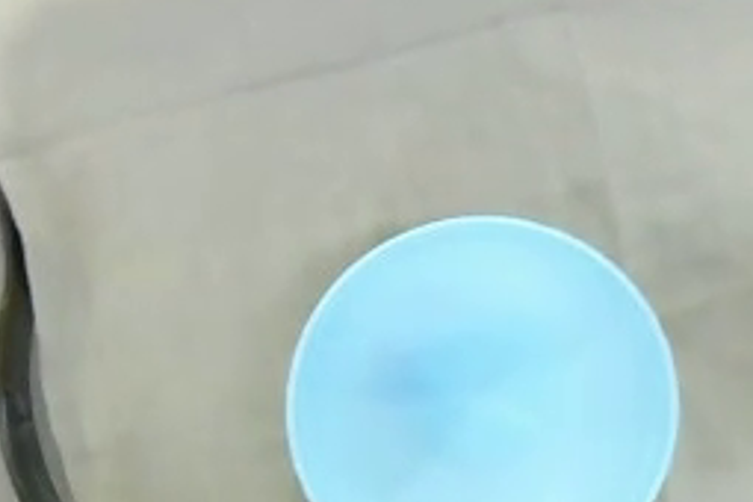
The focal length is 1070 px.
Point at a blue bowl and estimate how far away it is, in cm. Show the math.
Pixel: (482, 379)
Endpoints: (287, 408), (677, 408)
Size in the image = 677 - 287 = 390 px
Physical size ≈ 11.5 cm
Distance from the camera = focal length * physical size / size in the image = 1070 * 11.5 / 390 = 31.6 cm
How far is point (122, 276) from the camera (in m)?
0.350
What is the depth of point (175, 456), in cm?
35.9
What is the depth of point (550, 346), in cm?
33.0
